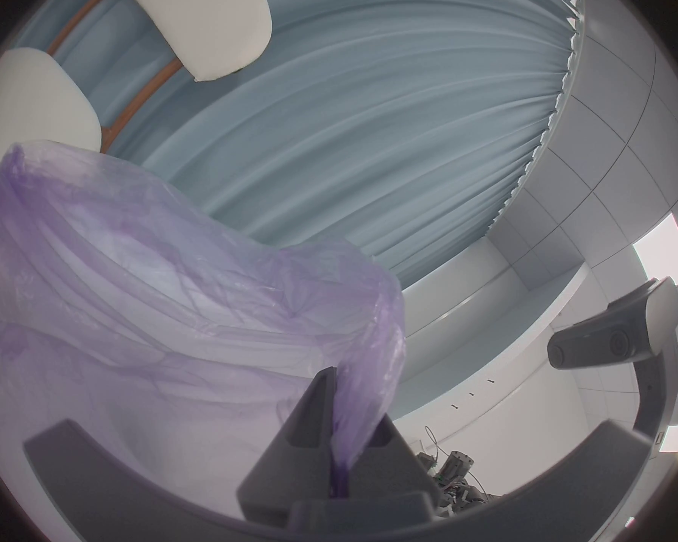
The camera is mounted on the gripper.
Prompt: Is distance camera to the surface at (x=272, y=148) smaller than 200 mm? Write 1 for yes and 0 for no.
Response: 0

Prompt: Is the surface at (x=385, y=251) out past 3000 mm from the camera? Write 1 for yes and 0 for no.
Response: 0

Prompt: Say the depth of the surface at (x=264, y=204). Answer in mm. Leave out the unit.
Response: 630

Prompt: how far the surface at (x=272, y=148) from the surface at (x=268, y=124)
Answer in mm. Leave out the unit.
Response: 72

Prompt: Could you estimate how far the surface at (x=176, y=172) is from the camera in mm? Leave out the unit.
Response: 427

